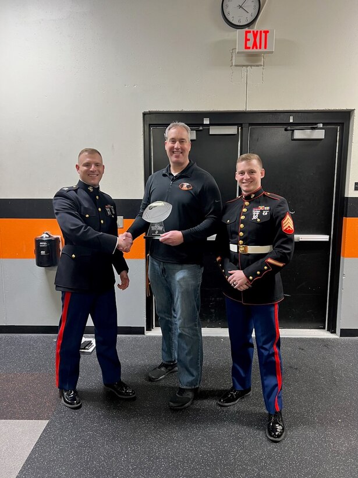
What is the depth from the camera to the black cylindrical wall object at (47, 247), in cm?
281.8
